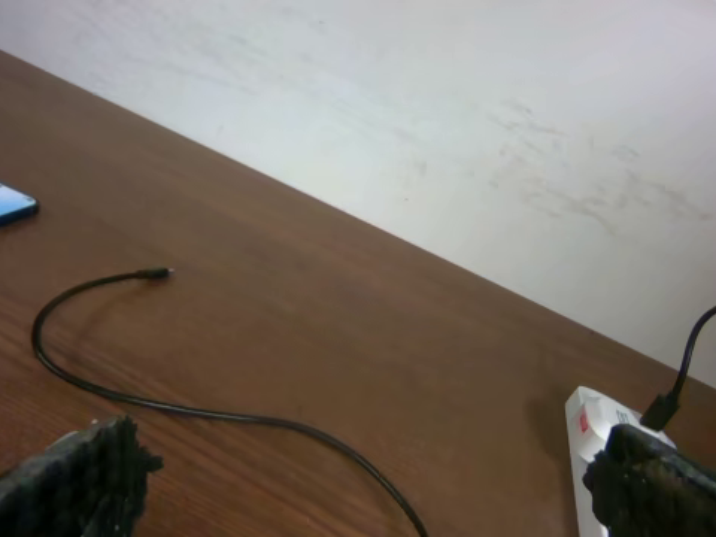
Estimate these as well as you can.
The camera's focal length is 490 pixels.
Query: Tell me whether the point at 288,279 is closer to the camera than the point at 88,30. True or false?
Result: true
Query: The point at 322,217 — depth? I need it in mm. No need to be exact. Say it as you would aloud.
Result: six hundred ten millimetres
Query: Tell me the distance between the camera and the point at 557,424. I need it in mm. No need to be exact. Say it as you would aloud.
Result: four hundred eighteen millimetres
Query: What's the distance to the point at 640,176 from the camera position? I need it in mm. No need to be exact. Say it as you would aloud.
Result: five hundred thirty-five millimetres
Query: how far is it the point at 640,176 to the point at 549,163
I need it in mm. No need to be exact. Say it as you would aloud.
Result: one hundred one millimetres
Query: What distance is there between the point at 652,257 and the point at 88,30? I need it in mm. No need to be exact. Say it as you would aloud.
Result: seven hundred seventy-eight millimetres
